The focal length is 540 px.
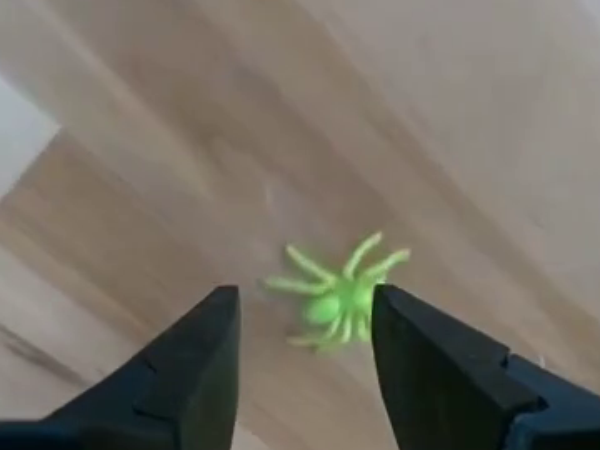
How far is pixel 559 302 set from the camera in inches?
5.23

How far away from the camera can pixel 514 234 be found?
12.4cm

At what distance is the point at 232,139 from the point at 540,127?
64 millimetres

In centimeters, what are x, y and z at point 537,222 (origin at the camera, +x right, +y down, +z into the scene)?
(5.3, -0.1, 12.3)

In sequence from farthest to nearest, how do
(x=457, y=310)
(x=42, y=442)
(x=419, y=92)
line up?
(x=457, y=310)
(x=419, y=92)
(x=42, y=442)

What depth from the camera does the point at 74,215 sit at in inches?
4.53

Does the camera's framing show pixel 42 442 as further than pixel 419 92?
No

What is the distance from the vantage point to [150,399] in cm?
6.1

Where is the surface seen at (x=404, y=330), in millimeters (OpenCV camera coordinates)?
(17, 17, 89)

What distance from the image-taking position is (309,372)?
137 mm

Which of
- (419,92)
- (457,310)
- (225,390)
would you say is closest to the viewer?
(225,390)

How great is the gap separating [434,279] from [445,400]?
0.055 metres

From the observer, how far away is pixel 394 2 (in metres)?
0.101

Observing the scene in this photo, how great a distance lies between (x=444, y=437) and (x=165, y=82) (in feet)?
0.260

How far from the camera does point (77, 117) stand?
0.348 ft

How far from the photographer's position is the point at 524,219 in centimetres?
12.3

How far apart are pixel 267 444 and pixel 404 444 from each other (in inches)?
2.61

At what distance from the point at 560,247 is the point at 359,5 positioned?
7.1cm

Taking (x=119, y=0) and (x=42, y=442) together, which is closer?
(x=42, y=442)

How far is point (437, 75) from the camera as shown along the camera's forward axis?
0.108 metres

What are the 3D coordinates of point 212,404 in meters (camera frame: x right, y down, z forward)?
(-0.012, 0.025, 0.074)

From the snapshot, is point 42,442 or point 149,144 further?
point 149,144
